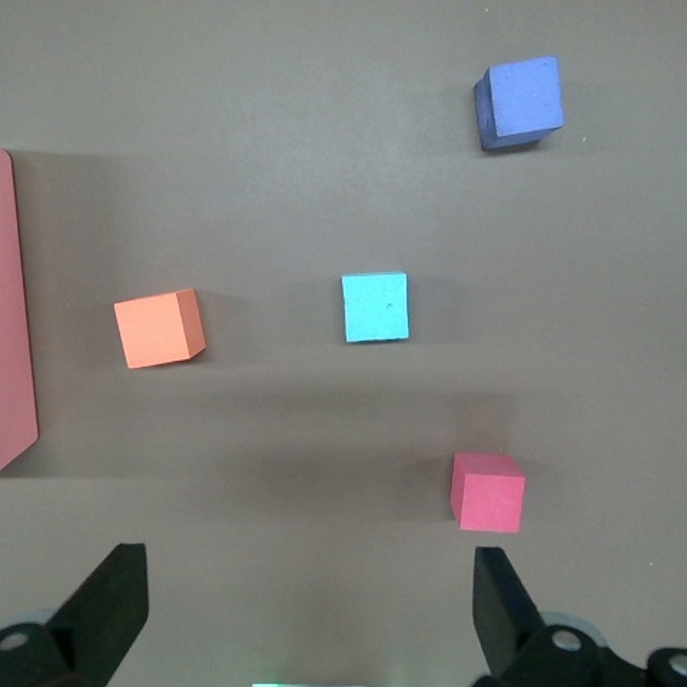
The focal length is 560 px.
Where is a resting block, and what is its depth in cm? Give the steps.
Pixel: (517, 96)
Opposite edges: (476, 109), (559, 96)
Size in the image = √((559 - 476)² + (109 - 96)²) = 84 px
Real size ≈ 7.3 cm
Distance = focal length · real size / size in the image = 560 · 7.3 / 84 = 48.7 cm
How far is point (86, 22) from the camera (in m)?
0.519
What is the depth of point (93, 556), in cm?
61.4
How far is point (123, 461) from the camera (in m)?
0.594
